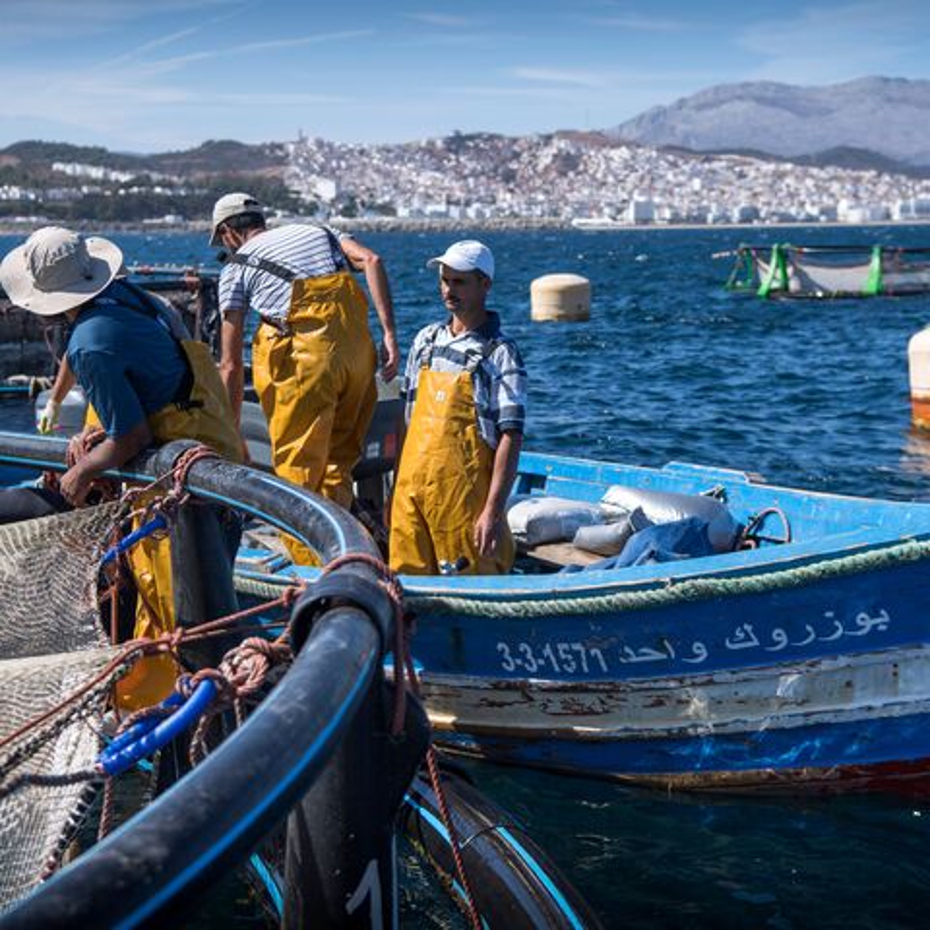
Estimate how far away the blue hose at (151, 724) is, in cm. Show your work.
Endpoints: (99, 771), (216, 684)
Real size ≈ 24.6 cm
Apparent size = √((216 − 99)² + (771 − 684)²) = 146 px
Focal length ≈ 1270 px
Depth = focal length × real size / apparent size = 1270 × 24.6 / 146 = 214.0 cm
